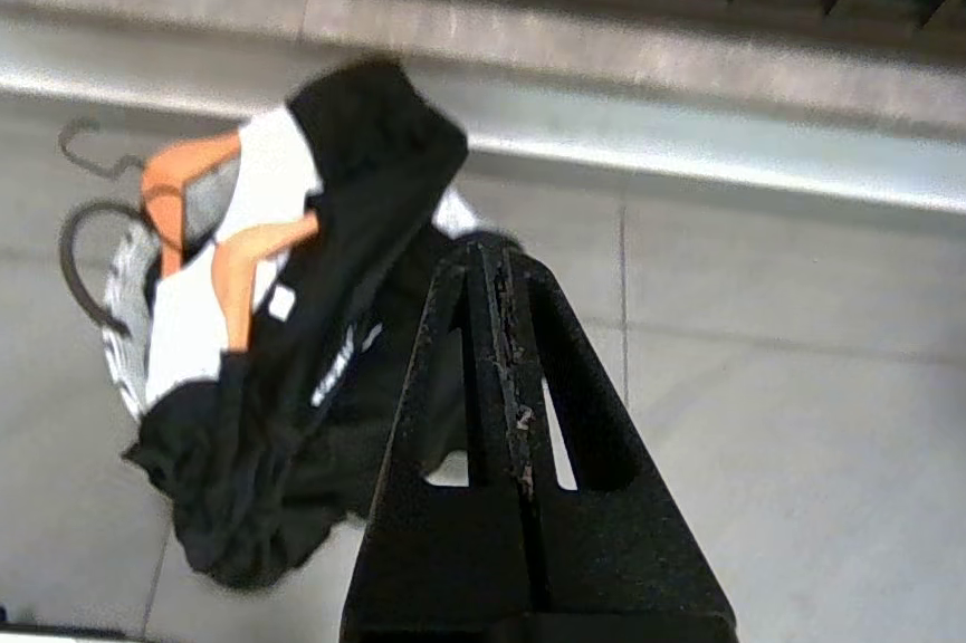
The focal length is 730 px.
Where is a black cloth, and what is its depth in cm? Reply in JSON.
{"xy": [257, 448], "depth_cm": 61.4}
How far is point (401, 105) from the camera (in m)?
0.785
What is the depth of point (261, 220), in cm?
73.3
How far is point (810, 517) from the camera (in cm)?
100.4
